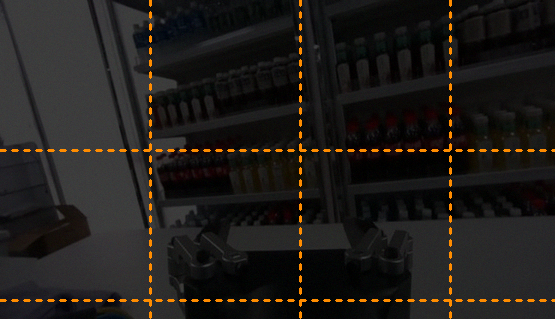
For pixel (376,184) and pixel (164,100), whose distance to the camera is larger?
pixel (164,100)

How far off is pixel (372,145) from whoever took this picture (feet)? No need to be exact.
4 ft

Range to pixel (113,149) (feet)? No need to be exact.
8 ft

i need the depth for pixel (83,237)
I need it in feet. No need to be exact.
8 ft

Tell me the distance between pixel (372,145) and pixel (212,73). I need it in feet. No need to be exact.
3 ft

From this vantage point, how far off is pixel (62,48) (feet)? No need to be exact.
8 ft

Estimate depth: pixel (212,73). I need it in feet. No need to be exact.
6 ft

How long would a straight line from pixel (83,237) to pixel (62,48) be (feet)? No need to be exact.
5 ft

